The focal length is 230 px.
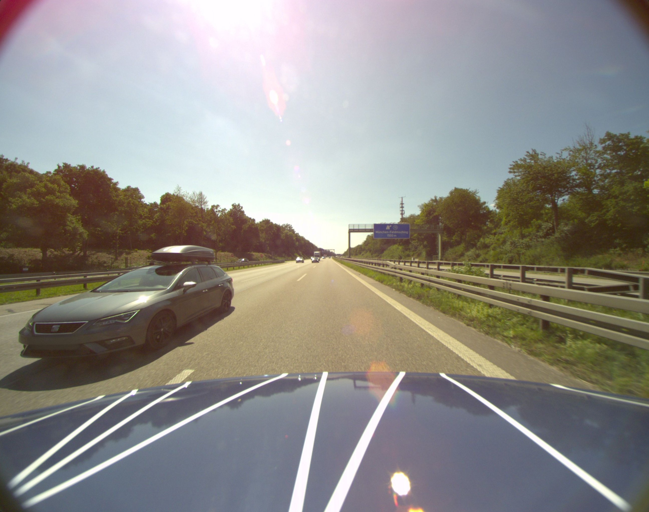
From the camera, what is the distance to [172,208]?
58.1m

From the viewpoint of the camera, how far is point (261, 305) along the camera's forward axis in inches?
319

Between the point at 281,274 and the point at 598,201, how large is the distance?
1314 inches

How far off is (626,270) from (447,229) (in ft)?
127

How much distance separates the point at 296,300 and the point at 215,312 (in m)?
3.31

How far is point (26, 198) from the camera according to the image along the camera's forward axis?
27711mm

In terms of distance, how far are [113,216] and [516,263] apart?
227ft

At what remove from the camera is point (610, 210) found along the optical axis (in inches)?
885

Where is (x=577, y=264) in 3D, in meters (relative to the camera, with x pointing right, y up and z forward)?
(25.86, -0.60, 23.43)

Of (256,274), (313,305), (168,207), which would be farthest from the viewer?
(168,207)

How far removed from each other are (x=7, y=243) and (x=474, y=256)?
7611cm

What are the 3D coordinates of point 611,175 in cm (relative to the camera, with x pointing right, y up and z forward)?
(2886, 837, 2305)

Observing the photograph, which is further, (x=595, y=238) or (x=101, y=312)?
(x=595, y=238)

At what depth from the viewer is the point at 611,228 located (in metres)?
23.5

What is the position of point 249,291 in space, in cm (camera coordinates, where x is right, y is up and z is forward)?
(-383, -166, 1137)

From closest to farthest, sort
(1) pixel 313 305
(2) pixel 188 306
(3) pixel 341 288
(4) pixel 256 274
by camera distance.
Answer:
(2) pixel 188 306, (1) pixel 313 305, (3) pixel 341 288, (4) pixel 256 274

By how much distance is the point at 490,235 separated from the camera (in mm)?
42122

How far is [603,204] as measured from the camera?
73.4 feet

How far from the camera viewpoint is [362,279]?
15363 millimetres

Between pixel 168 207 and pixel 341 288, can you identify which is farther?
pixel 168 207

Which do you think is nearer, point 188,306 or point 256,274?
point 188,306

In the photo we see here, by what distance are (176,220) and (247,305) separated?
5519cm

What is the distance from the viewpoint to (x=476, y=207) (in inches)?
2078
